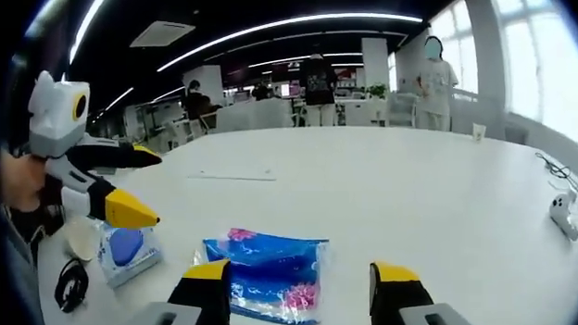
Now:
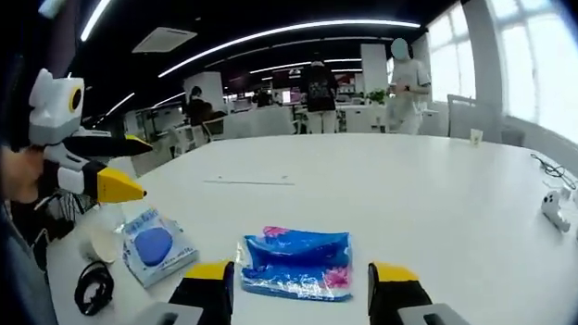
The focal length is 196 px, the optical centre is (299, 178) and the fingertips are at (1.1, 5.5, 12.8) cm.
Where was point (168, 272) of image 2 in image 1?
[133, 273]
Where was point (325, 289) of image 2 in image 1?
[288, 309]
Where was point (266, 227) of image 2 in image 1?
[232, 229]
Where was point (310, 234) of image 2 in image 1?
[280, 240]
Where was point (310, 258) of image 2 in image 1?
[273, 271]
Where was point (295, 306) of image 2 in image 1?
[257, 324]
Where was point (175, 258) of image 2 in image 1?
[140, 259]
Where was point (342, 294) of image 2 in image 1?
[306, 319]
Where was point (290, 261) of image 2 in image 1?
[250, 273]
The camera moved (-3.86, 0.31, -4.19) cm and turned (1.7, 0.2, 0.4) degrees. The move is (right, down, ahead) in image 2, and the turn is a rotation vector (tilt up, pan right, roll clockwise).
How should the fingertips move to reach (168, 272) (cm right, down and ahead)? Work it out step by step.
Match in image 1: (133, 273)
Lens distortion: too large to triangulate
Depth ~ 20.2 cm
Right of the camera ~ -18.1 cm
Down from the camera ~ 13.0 cm
Offset = (right, down, depth) - fingertips = (-18.1, 13.0, 20.2) - (1.1, 5.5, 12.8) = (-19.2, 7.5, 7.4) cm
Is that point where the fingertips would close? no
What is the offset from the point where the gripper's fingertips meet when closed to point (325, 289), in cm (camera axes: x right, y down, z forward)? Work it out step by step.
Match in image 1: (288, 309)
Lens distortion: too large to triangulate
Depth ~ 18.5 cm
Right of the camera ~ 2.8 cm
Down from the camera ~ 11.9 cm
Offset = (right, down, depth) - fingertips = (2.8, 11.9, 18.5) - (1.1, 5.5, 12.8) = (1.7, 6.4, 5.7) cm
Is that point where the fingertips would close? no
